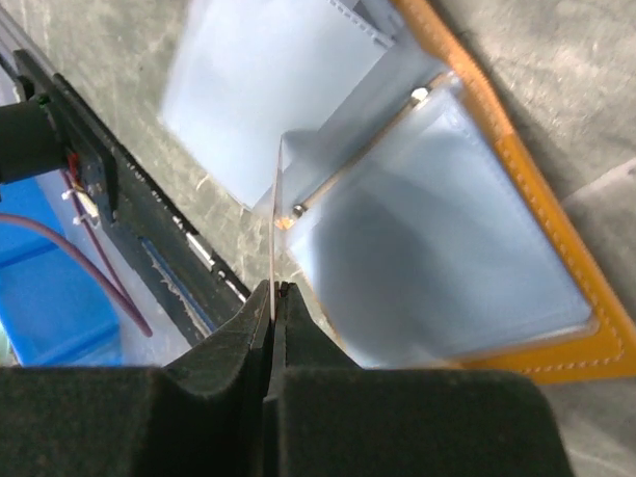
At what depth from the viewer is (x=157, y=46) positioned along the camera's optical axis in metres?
0.221

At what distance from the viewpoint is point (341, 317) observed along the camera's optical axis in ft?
0.562

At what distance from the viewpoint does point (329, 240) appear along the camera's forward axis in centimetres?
15.9

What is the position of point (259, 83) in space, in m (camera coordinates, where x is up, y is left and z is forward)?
(0.048, 0.018, 0.137)

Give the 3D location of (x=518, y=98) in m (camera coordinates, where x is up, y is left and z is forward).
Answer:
(0.032, -0.045, 0.104)

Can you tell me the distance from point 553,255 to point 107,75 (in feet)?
0.939

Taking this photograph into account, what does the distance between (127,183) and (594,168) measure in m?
0.311

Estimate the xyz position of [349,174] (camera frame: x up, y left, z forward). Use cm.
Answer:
(2.0, -1.0, 14.0)

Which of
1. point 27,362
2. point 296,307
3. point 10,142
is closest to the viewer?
point 296,307

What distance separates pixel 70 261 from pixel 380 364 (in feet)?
1.746

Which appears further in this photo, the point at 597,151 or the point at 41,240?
the point at 41,240

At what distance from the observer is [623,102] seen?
0.296 feet

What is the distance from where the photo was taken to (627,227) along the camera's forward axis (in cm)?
9.8

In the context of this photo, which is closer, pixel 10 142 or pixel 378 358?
pixel 378 358

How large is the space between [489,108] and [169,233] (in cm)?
24.4

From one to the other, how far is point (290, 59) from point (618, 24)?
7.7cm

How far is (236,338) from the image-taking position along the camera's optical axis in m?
0.093

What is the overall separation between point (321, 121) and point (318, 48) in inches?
0.82

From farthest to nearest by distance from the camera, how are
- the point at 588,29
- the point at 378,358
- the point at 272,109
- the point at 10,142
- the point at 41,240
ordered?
1. the point at 41,240
2. the point at 10,142
3. the point at 378,358
4. the point at 272,109
5. the point at 588,29

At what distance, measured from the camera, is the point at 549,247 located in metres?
0.103

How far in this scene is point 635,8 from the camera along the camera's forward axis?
83 mm

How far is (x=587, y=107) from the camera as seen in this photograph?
0.095 meters

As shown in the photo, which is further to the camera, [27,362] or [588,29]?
[27,362]
